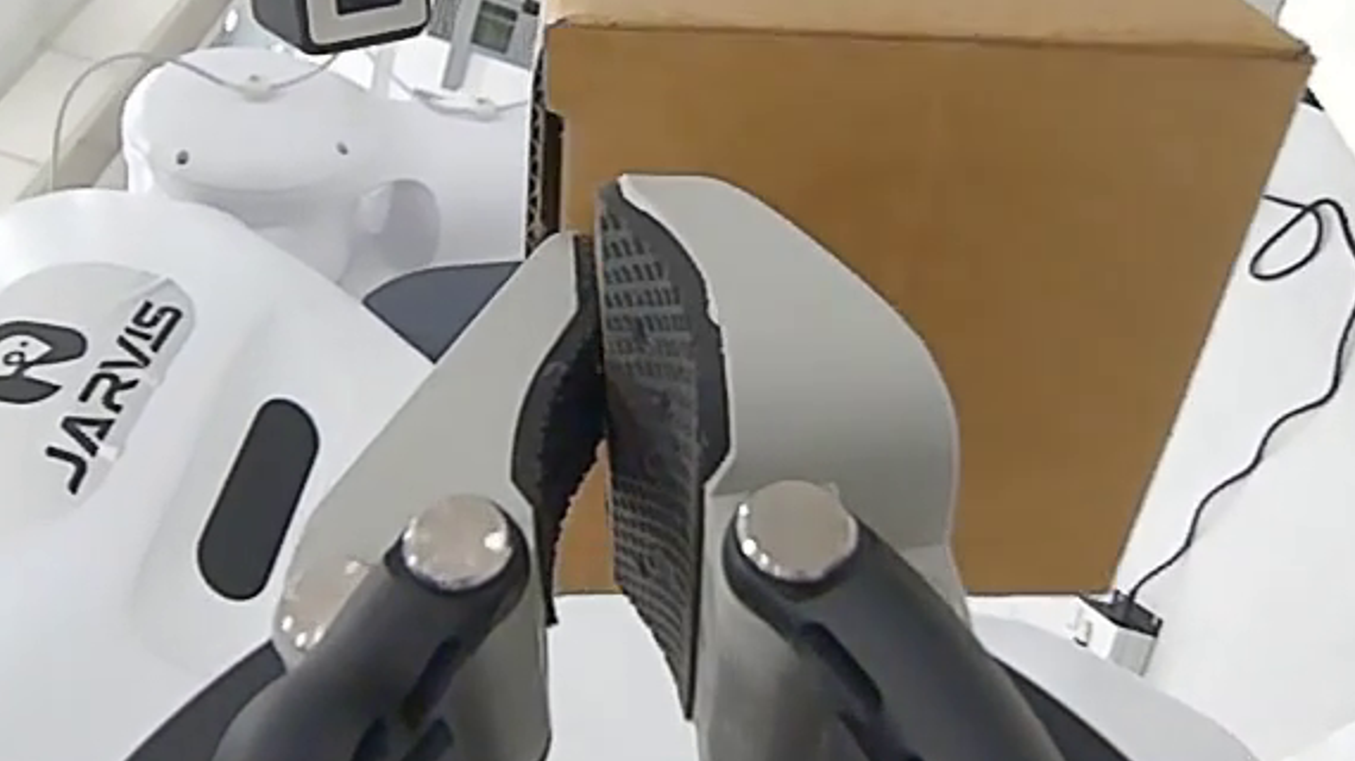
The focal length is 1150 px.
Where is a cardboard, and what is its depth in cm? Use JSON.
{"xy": [1016, 112], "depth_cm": 12.5}
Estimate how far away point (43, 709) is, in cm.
27.5
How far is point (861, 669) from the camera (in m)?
0.08
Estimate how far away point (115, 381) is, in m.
0.33
